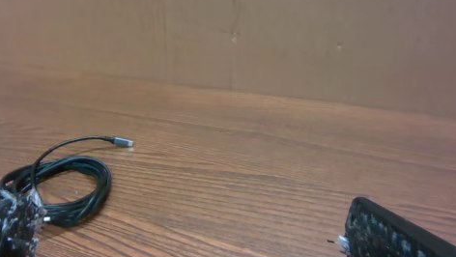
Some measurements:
Input: Would you need to slide right to line up with the small plug at 119,141?
Output: no
Input: If we only count the gripper's forward direction, how far is the small plug at 119,141 from the fingertips?
Output: Looks like 331 millimeters.
